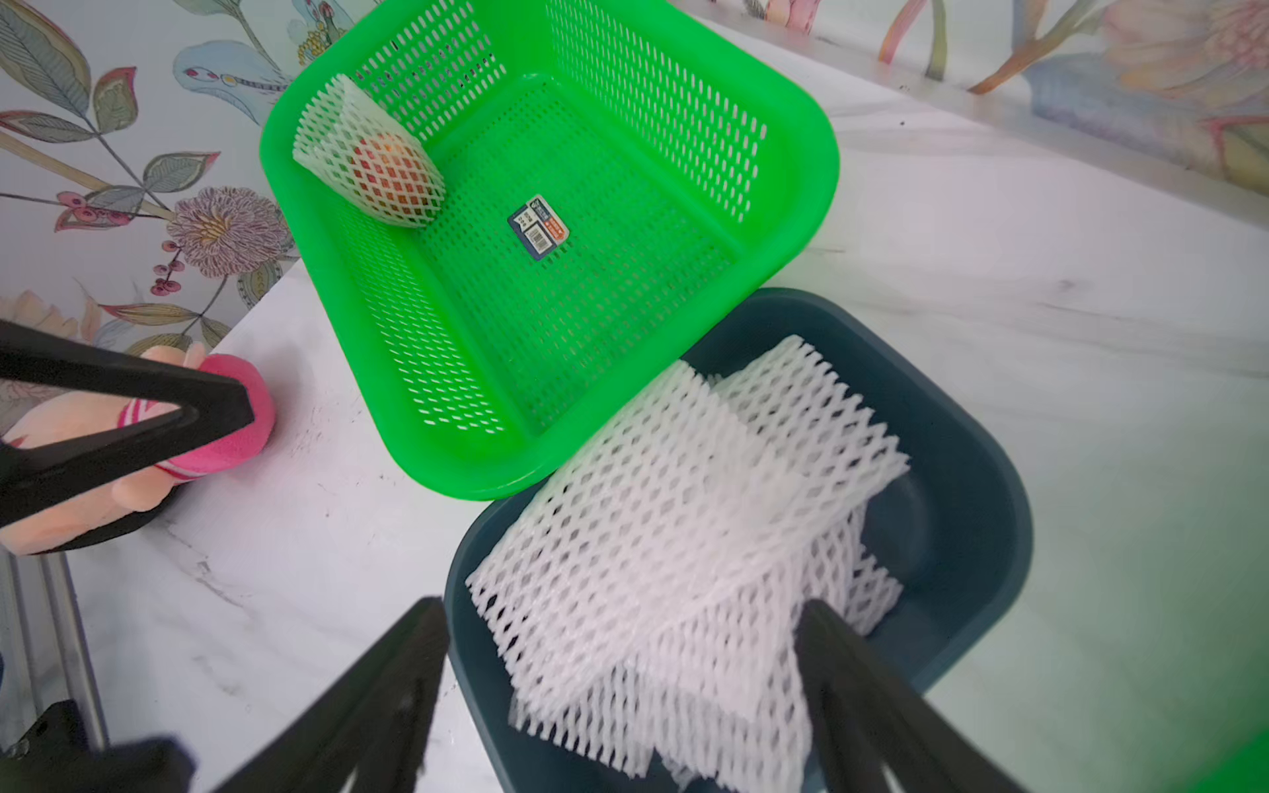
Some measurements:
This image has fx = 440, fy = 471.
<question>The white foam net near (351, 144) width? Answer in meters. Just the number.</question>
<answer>0.068</answer>
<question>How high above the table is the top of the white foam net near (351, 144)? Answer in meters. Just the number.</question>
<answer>0.103</answer>
